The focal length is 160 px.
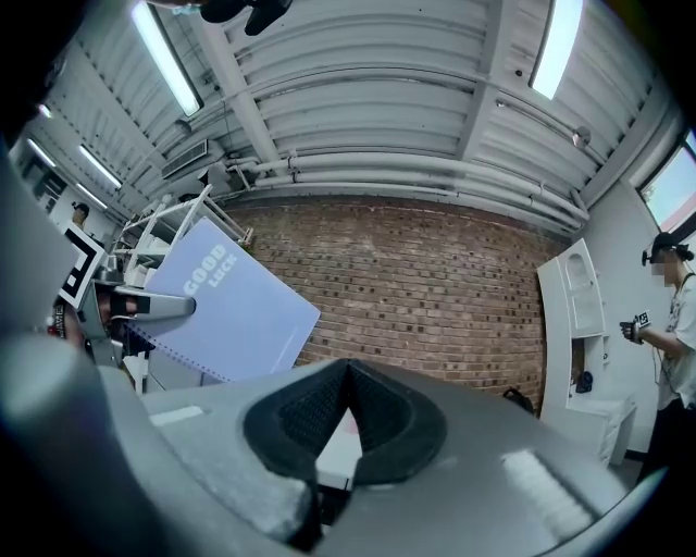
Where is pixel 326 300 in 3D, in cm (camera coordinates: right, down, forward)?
(-16.0, 17.2, 120.0)

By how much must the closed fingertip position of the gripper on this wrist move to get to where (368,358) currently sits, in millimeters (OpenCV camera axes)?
(138, 486, 920)

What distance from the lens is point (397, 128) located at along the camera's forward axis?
1.146 meters

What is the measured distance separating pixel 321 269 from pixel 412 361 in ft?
3.121

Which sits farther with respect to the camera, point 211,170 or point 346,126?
point 211,170

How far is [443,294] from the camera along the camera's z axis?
3.675 feet

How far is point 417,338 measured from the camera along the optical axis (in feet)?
3.395

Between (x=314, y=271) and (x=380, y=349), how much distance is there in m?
0.761

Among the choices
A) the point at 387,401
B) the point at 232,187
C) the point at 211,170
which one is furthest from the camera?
the point at 232,187

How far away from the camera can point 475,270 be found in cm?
115.2

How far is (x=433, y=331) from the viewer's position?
1037 mm

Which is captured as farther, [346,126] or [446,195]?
[446,195]

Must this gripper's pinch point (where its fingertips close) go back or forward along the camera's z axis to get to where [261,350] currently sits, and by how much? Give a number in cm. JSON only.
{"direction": "forward", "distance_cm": 11.1}

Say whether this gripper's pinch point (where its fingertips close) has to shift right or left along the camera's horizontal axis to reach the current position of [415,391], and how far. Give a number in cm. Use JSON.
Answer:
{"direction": "right", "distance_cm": 3.8}

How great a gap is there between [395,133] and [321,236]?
118.7cm

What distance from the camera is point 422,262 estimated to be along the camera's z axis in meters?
1.225

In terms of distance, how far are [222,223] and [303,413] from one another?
1.622 m

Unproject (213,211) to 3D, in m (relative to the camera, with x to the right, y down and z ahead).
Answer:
(-1.165, -0.572, 1.132)

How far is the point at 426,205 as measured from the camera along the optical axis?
143.2 cm

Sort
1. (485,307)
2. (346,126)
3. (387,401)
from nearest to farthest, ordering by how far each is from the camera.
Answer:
(387,401) < (485,307) < (346,126)

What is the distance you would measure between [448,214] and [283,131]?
1813mm

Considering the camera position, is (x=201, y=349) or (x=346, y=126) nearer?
(x=201, y=349)

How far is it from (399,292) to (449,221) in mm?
863

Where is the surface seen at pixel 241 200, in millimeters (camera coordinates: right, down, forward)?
(-1362, -985, 1778)

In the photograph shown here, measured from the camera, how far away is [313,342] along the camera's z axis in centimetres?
110.1

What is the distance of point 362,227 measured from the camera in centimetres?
140.0

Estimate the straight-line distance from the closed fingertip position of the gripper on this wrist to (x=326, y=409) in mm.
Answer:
36
